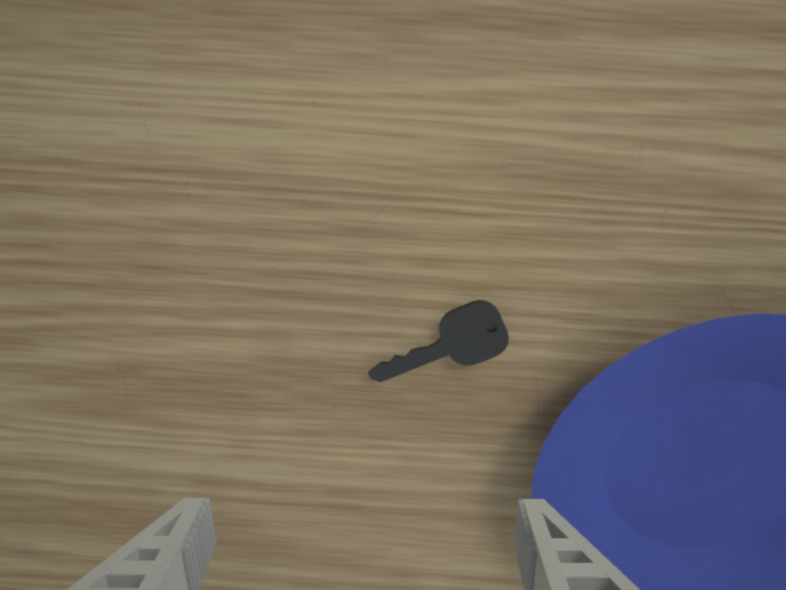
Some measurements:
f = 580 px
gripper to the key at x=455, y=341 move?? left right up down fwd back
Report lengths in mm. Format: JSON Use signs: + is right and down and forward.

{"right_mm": 29, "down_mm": -3, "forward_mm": 92}

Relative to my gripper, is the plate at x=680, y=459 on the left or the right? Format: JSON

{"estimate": "right"}

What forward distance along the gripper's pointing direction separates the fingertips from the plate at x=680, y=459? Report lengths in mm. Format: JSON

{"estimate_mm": 91}

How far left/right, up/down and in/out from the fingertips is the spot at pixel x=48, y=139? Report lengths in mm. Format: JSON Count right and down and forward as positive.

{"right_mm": -114, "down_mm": -78, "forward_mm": 95}

